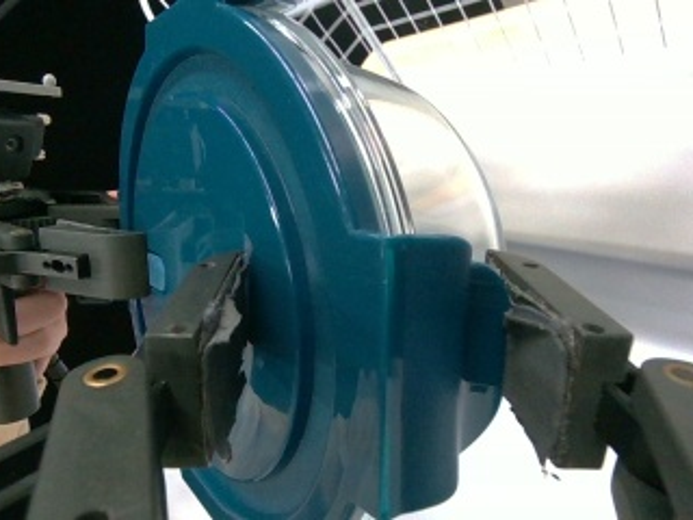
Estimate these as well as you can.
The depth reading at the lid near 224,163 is one hundred two millimetres.
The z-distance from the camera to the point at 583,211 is two hundred eighty-three millimetres.
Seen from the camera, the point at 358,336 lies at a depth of seventy-four millimetres.
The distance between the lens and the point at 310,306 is eighty-three millimetres.
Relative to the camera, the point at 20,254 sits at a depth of one hundred fifty-six millimetres.
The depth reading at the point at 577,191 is two hundred ninety-three millimetres.
